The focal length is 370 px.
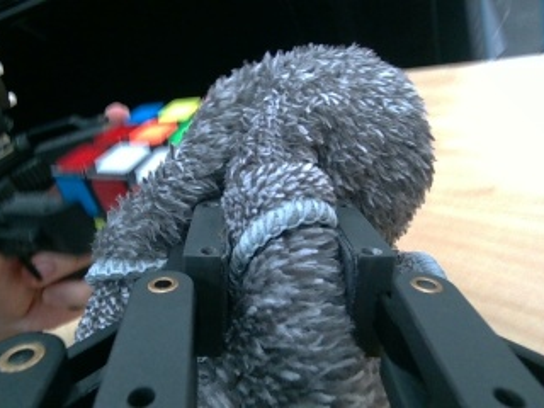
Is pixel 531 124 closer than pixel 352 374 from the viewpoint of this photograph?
No

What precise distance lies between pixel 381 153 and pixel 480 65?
0.49m

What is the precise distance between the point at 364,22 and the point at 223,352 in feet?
5.25

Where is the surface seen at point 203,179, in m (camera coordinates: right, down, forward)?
(-0.016, -0.006, 0.085)

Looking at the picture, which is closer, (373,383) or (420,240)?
(373,383)

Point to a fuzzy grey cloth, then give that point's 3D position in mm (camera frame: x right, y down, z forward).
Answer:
[308, 196], at (8, -2, 79)

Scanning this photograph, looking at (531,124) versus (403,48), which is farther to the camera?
(403,48)

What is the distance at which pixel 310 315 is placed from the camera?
2.82 inches

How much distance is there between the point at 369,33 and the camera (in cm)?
146.8

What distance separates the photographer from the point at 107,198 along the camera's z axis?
4.71 inches

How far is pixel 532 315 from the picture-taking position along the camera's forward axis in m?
0.21

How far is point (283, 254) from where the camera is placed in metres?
0.07

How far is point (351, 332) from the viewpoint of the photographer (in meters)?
0.07

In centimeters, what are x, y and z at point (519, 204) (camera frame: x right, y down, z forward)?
(17.3, 0.1, 27.3)

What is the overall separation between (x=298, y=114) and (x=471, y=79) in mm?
465

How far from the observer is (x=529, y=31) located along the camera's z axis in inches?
65.79

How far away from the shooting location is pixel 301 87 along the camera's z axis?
0.304 ft

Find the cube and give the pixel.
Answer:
[124, 148]

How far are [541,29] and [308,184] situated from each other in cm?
208.0
